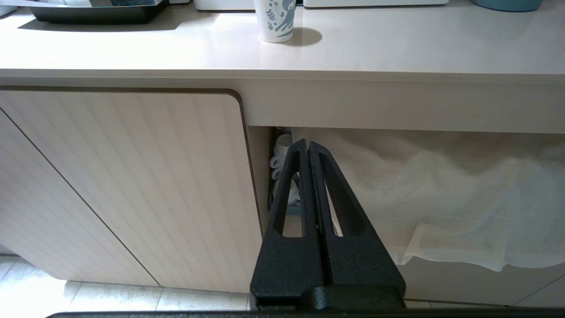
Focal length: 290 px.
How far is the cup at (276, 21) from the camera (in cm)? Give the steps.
True size ≈ 5.5 cm
Endpoints: (258, 21), (293, 21)
Size in the image = 293 - 258 = 35 px
Depth = focal length × true size / size in the image = 290 × 5.5 / 35 = 45.6 cm
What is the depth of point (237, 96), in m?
0.436
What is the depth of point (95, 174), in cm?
59.4
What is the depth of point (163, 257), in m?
0.863
